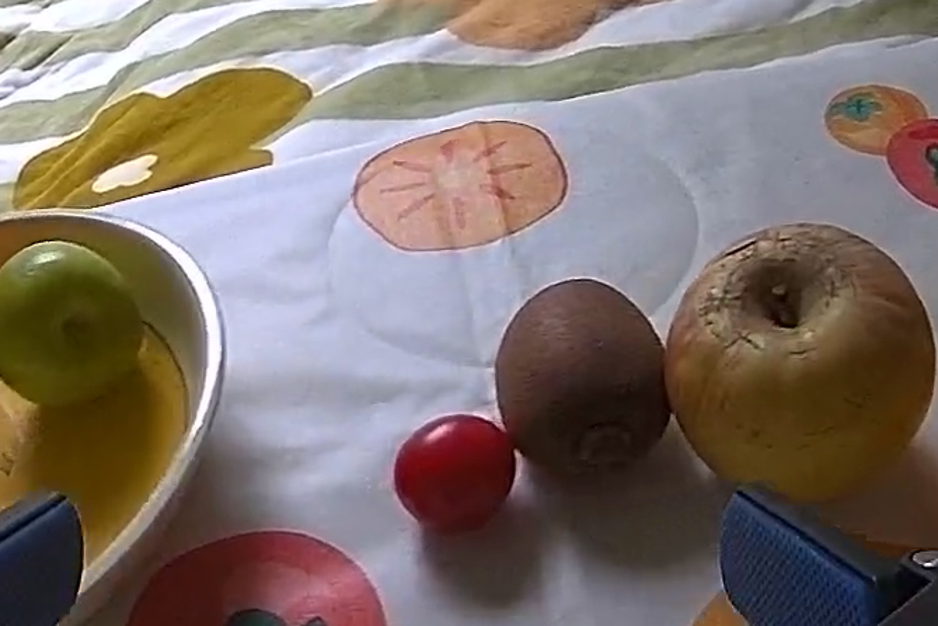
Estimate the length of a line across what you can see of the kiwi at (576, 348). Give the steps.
Real size ≈ 5.7 cm
Edges: (569, 279), (590, 474)
Size in pixels = √((590 − 569)² + (474 − 279)²) = 196 px
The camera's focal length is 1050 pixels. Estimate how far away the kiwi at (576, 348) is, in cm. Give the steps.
Distance = focal length × real size / size in pixels = 1050 × 5.7 / 196 = 30.5 cm
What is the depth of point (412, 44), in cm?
84.6
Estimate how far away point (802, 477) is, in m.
0.241
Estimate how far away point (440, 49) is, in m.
0.824
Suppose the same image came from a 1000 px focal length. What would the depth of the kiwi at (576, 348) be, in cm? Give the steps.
Distance = focal length × real size / size in pixels = 1000 × 5.7 / 196 = 29.1 cm
